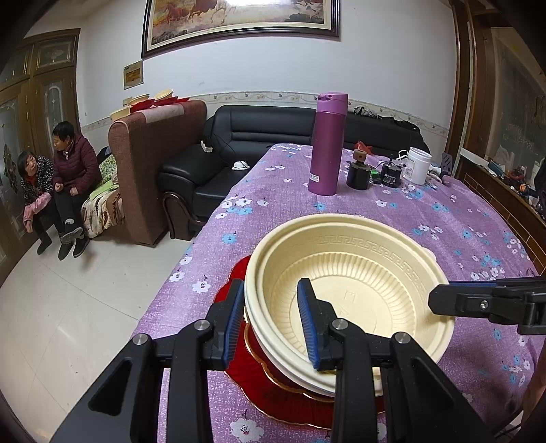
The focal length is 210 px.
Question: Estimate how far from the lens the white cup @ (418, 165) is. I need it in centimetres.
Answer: About 52.0 cm from the camera.

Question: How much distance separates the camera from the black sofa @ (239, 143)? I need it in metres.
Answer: Somewhere near 1.497 m.

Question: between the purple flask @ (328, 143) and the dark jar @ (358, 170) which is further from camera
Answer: The more distant is the dark jar.

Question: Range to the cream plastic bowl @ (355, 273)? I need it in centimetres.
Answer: 17.2 cm.

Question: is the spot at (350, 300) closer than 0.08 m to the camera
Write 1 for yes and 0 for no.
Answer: 0

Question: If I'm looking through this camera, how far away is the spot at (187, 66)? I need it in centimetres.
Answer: It's roughly 138.6 cm from the lens.

